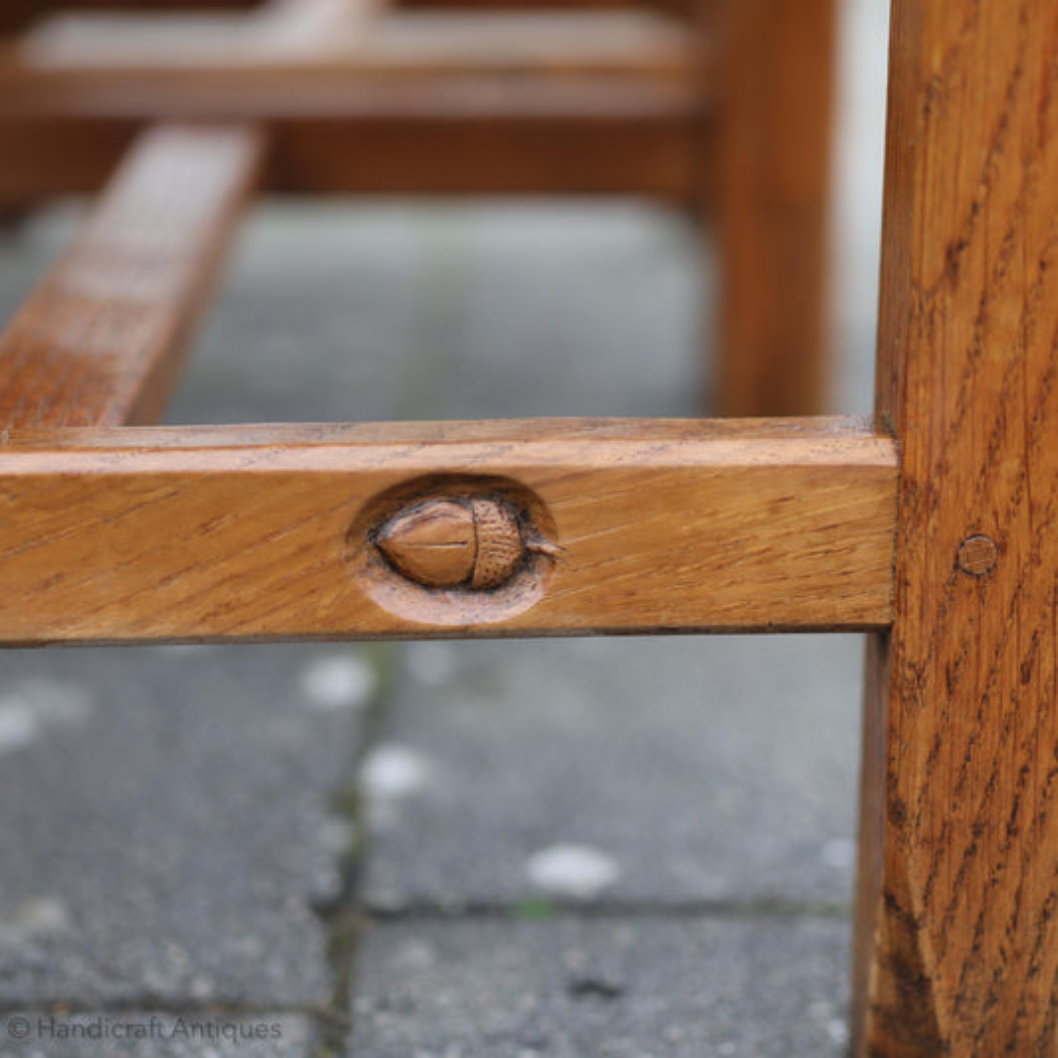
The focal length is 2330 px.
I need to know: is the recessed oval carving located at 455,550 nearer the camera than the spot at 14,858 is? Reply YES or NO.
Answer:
YES
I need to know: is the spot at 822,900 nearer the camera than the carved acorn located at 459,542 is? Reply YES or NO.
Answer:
NO
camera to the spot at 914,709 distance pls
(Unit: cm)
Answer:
42
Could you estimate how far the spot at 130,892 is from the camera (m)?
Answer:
0.54
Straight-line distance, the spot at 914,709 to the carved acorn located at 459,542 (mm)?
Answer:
87
